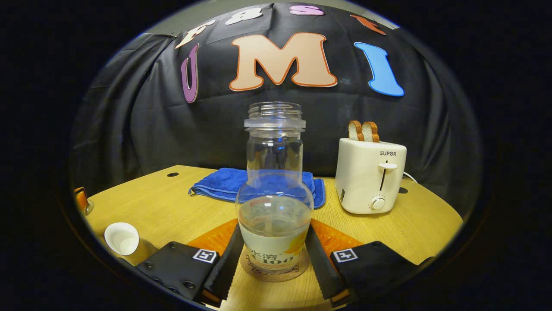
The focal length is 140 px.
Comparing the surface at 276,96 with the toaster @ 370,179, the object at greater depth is the surface at 276,96.
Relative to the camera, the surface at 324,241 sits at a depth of 3.5 inches.
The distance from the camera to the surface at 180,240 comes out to 5.9 inches.
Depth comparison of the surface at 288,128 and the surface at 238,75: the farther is the surface at 238,75.
